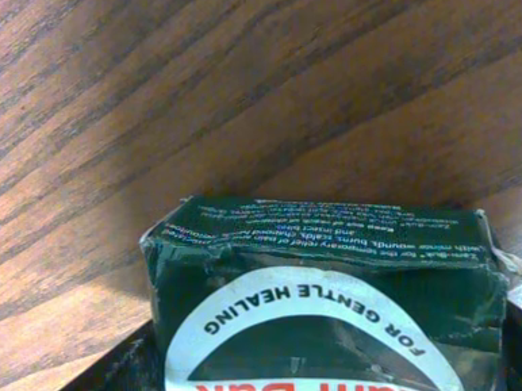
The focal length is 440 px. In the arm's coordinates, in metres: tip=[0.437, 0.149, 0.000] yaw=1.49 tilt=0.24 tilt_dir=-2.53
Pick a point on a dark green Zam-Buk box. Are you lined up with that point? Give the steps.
Dark green Zam-Buk box: at (327, 302)
Spot straight below the gripper: (315, 347)
Gap right in the picture ~ 0.004 m
Gap up in the picture ~ 0.020 m
Picture right, in the arm's axes = (cos(yaw), sin(yaw)) = (cos(1.49), sin(1.49)) = (0.081, 0.997)
Picture up, in the arm's axes = (-sin(yaw), cos(yaw)) = (-0.997, 0.081)
Move = gap right * picture right + gap up * picture up = 0.004 * (0.081, 0.997) + 0.020 * (-0.997, 0.081) = (-0.020, 0.006) m
Goal = tip + move = (0.437, 0.149) + (-0.020, 0.006) = (0.417, 0.155) m
Length of the move = sqrt((-0.020)**2 + 0.006**2) = 0.021 m
Lined up (within 0.02 m)? 0.021 >= 0.02, so no
